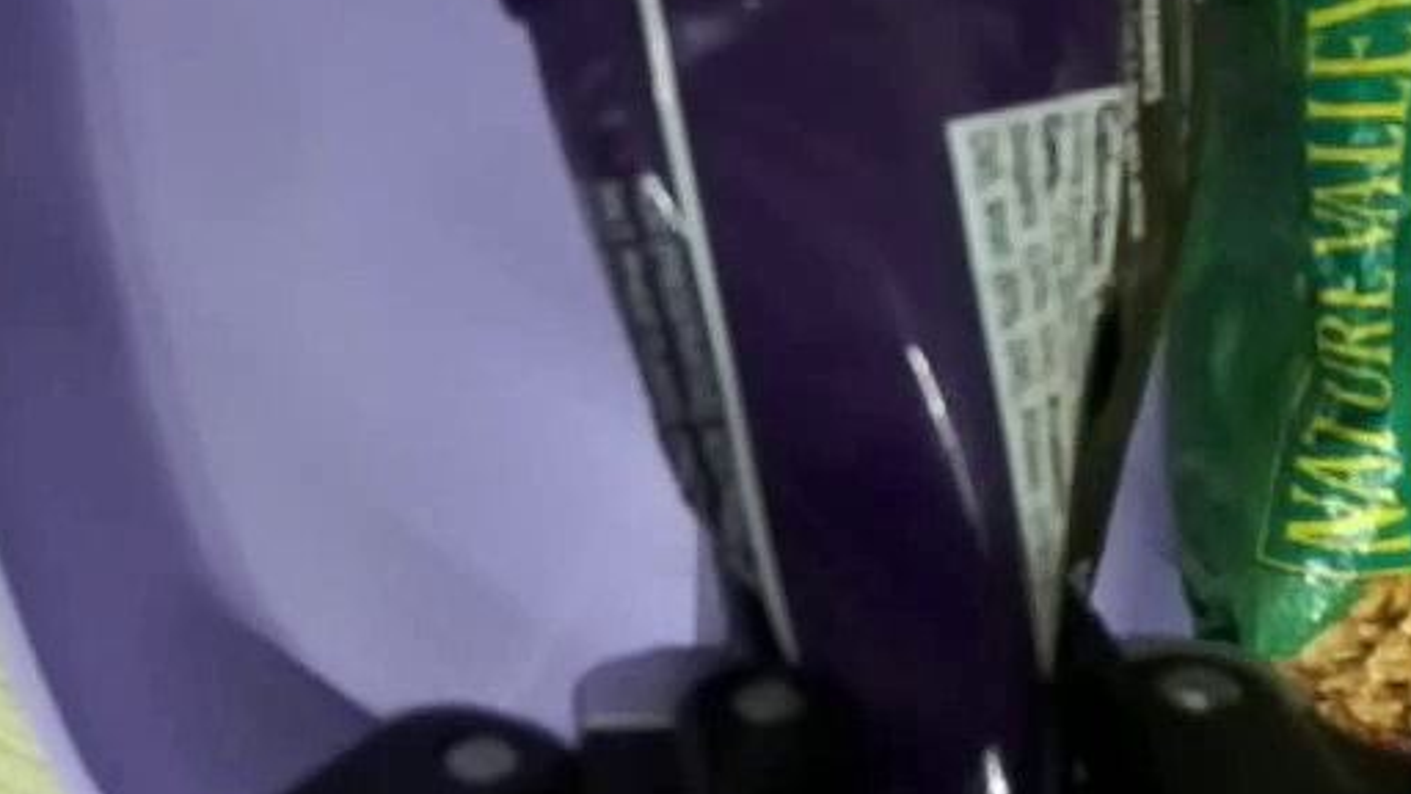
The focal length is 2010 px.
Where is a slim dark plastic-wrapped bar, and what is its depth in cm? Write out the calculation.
Pixel: (814, 1)
Opposite edges: (652, 392), (1119, 202)
Size in pixels = sqrt((1119 - 652)^2 + (392 - 202)^2) = 504 px
Actual size: about 3.3 cm
Depth = focal length * actual size / size in pixels = 2010 * 3.3 / 504 = 13.2 cm
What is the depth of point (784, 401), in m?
0.130
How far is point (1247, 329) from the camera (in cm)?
20.4
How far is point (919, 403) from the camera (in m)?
0.130
